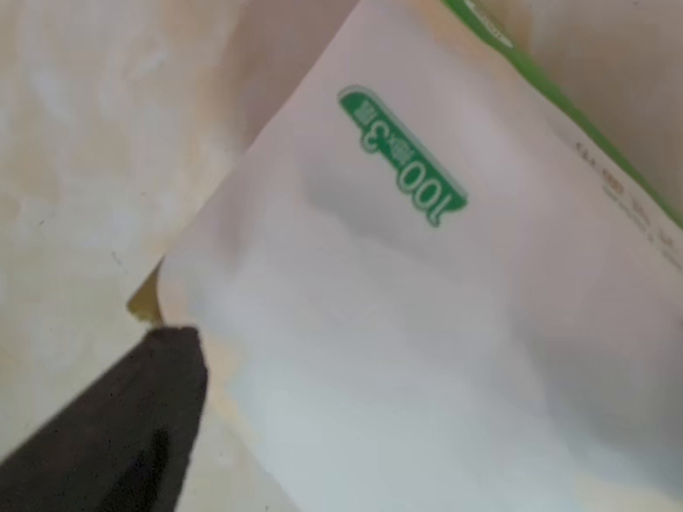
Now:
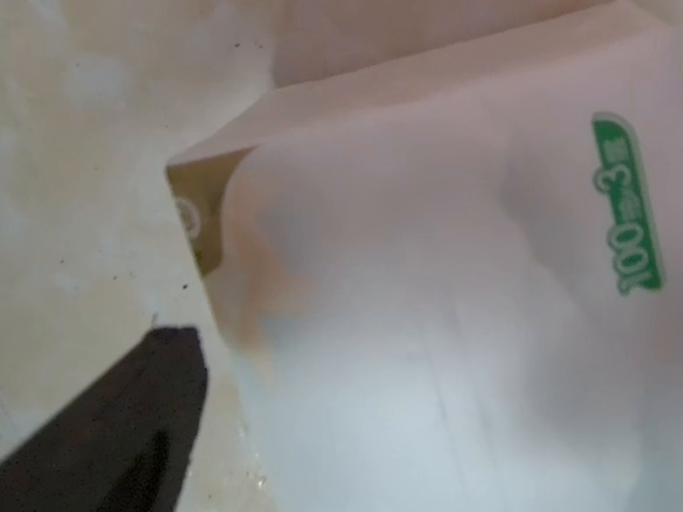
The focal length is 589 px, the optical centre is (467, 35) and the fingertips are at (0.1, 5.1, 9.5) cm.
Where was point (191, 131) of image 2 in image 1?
[47, 296]
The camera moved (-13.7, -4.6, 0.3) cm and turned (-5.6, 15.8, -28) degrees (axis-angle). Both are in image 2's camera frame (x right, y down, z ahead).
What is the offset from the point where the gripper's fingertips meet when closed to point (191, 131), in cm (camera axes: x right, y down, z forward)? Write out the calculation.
Same point in image 1: (47, 296)
Lens distortion: small
Without the rotation = (47, 296) rotated by (5.6, -15.8, 28) degrees = (-341, -33)
Disparity in x = -341 − 191 = -532 px
Pixels from centre = -341 − 467 = -808 px
Depth = (focal length × move right − pixels from centre × move ahead) / disparity = (589 × (-13.7) − (-808) × 0.3) / (-532) = (-8069.3 − (-242.4)) / (-532) = -7826.9 / (-532) = 14.7 cm
Right of the camera ≈ -6.9 cm
Down from the camera ≈ 2.2 cm
Offset = (right, down, depth) − fingertips = (-6.9, 2.2, 14.7) − (0.1, 5.1, 9.5) = (-7.0, -2.9, 5.2) cm
Between the fingers? no
